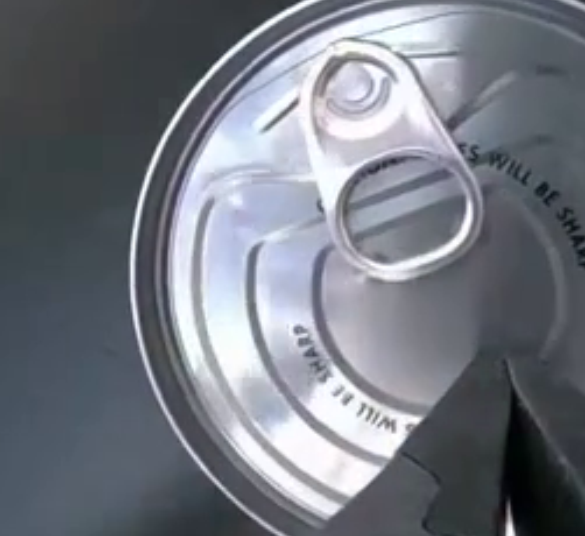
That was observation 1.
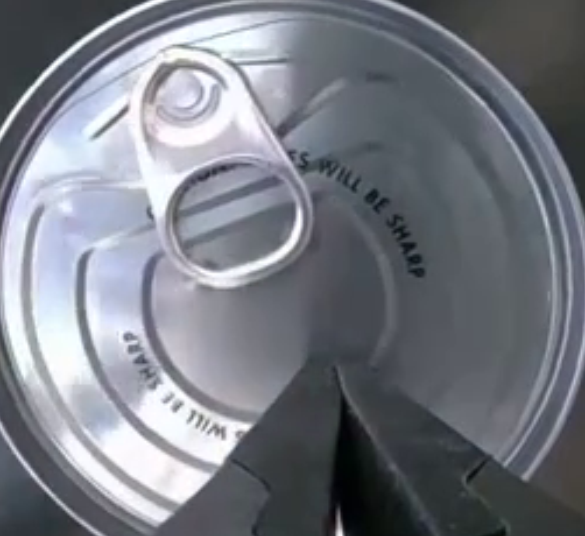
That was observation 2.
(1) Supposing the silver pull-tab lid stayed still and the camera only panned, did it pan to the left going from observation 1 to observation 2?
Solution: No.
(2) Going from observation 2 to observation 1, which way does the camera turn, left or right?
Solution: Left.
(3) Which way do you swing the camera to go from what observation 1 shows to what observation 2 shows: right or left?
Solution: Right.
